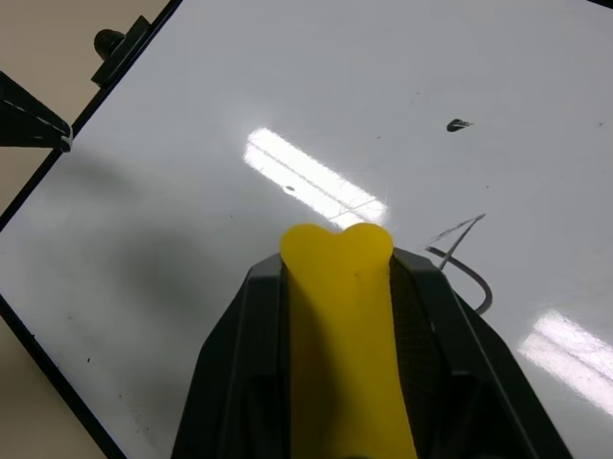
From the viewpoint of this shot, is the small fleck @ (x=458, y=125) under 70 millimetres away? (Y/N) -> N
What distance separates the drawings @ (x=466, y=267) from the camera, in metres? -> 0.111 metres, roughly.
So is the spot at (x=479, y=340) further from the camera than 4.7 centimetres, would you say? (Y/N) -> Y
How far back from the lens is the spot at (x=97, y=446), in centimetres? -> About 12.2 centimetres from the camera.
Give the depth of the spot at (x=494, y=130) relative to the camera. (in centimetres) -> About 11.9 centimetres from the camera.
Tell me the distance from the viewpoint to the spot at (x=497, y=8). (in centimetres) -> The spot at (x=497, y=8) sits about 12.9 centimetres away.
